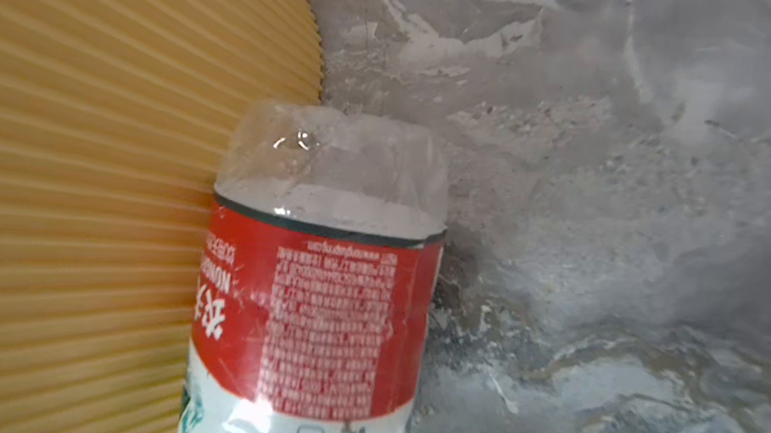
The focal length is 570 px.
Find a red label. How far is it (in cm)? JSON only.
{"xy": [313, 308], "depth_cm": 12.6}
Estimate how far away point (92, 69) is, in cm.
13.0
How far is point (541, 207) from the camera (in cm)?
16.7
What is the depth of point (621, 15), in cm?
16.6
